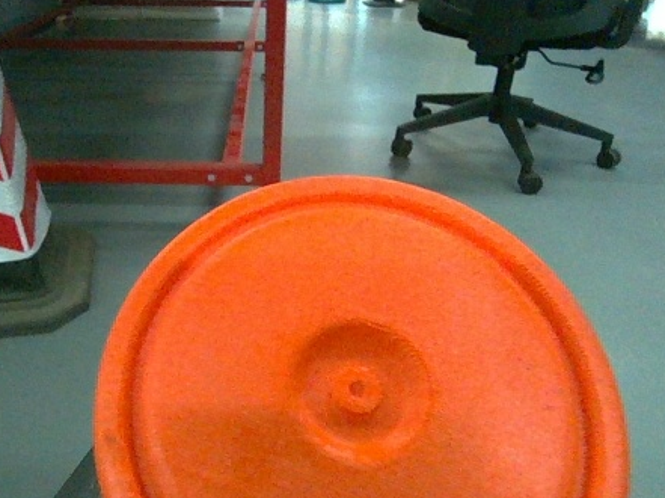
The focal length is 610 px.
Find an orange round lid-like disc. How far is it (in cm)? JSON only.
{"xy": [359, 412], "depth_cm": 6.3}
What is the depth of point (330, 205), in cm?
6.6
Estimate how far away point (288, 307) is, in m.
0.063
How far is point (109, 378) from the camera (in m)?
0.064
